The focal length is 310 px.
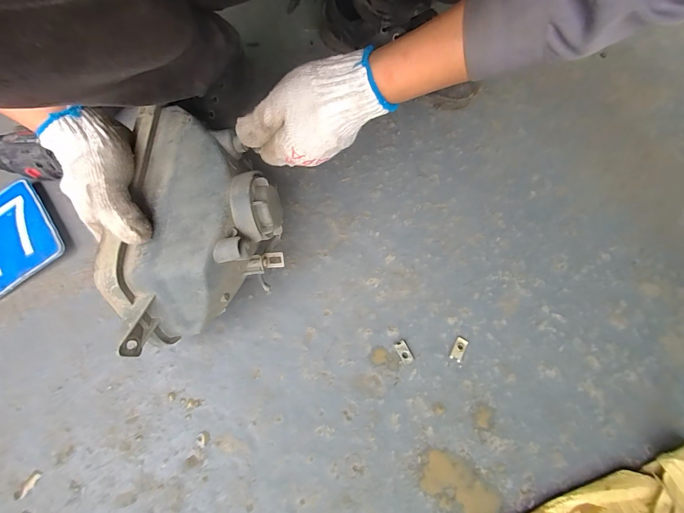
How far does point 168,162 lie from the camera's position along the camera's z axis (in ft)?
0.945

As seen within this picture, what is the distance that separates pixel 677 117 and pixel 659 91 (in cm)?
5.4

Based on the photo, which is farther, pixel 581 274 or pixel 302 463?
pixel 581 274

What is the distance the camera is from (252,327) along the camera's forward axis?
13.44 inches

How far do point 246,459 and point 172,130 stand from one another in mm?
322

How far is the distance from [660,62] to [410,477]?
70.8 centimetres

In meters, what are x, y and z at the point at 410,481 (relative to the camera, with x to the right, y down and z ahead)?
(0.064, 0.209, 0.287)

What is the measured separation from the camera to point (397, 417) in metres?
0.306

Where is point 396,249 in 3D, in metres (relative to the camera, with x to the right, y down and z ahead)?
(0.065, -0.009, 0.370)

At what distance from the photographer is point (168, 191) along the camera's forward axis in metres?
0.277

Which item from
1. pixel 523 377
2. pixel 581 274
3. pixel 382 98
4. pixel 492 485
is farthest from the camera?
pixel 581 274

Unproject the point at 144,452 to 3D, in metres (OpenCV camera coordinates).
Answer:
(-0.191, 0.189, 0.299)

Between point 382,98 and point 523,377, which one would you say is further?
point 523,377

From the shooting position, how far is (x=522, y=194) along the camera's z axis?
39.8cm

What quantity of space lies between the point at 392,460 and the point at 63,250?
0.437 m

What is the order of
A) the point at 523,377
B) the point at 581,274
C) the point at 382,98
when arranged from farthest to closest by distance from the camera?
the point at 581,274 → the point at 523,377 → the point at 382,98

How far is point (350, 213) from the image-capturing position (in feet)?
1.266

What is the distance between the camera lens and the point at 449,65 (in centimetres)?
21.3

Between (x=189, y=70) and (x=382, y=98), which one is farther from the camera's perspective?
(x=189, y=70)

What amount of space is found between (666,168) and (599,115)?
0.110m

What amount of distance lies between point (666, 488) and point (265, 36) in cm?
71.7

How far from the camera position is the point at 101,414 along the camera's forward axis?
0.310m

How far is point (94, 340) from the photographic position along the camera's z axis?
345 millimetres
